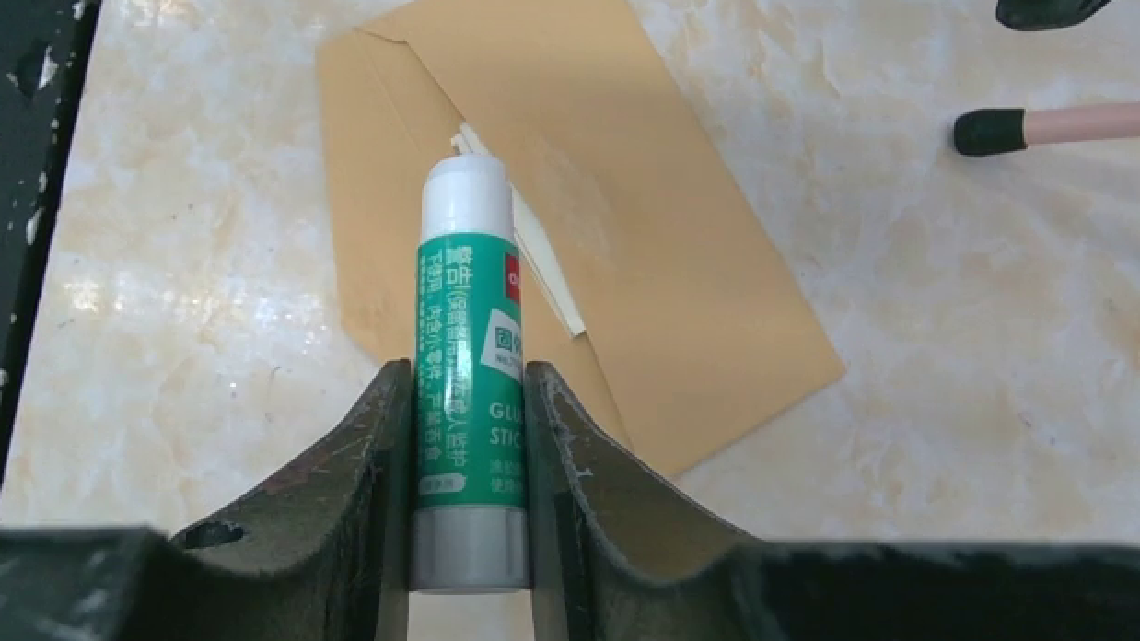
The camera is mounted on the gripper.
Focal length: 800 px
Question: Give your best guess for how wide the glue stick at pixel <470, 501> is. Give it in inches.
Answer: Around 0.7 in

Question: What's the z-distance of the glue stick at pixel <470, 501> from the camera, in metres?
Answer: Around 0.119 m

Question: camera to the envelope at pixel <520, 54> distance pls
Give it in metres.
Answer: Around 0.335 m

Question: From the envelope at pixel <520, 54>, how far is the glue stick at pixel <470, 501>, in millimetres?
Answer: Around 251 mm

